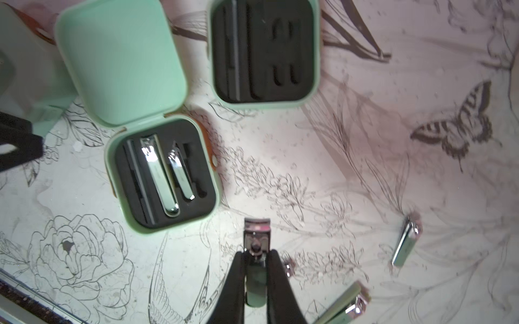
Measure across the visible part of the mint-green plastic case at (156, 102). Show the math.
Real size ≈ 9.9 cm
Endpoints: (99, 123), (187, 92)
Apparent size = √((187 - 99)² + (123 - 92)²) = 93 px
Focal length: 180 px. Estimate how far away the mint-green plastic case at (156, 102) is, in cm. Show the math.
Depth = focal length × real size / apparent size = 180 × 9.9 / 93 = 19.2 cm
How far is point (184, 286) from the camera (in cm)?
21.8
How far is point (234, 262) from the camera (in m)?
0.08
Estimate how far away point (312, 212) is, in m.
0.20
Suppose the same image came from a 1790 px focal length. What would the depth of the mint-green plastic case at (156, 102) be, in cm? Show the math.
Depth = focal length × real size / apparent size = 1790 × 9.9 / 93 = 190.5 cm
